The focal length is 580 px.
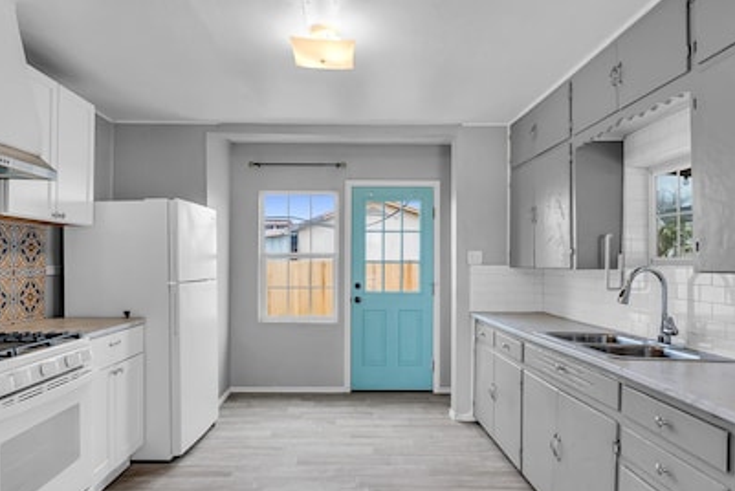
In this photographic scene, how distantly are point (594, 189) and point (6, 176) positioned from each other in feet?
10.0

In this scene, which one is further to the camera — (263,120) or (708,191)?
(263,120)

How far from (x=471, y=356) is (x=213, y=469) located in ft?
7.00

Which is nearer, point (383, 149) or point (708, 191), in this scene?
point (708, 191)

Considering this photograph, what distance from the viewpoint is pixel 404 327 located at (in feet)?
18.2

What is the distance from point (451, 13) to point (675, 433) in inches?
74.9

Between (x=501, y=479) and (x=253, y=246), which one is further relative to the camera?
(x=253, y=246)

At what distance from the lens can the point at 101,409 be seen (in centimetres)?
304

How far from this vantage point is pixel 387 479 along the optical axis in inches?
133

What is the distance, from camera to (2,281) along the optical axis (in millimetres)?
3204

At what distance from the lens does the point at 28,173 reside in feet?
8.28

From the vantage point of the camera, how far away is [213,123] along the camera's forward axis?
4657 mm

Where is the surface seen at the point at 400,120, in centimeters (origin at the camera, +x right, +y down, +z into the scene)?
(26, -99, 463)

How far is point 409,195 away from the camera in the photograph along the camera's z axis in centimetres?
554

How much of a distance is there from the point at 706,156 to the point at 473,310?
271 centimetres

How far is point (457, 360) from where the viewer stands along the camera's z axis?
4.67m

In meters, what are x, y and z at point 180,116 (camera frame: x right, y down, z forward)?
(-1.43, -0.98, 4.44)

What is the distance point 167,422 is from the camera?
11.9ft

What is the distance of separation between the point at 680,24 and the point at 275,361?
4266 millimetres

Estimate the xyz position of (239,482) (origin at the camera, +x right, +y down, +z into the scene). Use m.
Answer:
(-0.74, 1.37, 3.31)

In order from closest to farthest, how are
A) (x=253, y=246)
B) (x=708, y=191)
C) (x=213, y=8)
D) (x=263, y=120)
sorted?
(x=708, y=191), (x=213, y=8), (x=263, y=120), (x=253, y=246)

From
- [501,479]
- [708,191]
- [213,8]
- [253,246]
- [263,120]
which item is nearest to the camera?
[708,191]

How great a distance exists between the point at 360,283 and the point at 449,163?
141cm
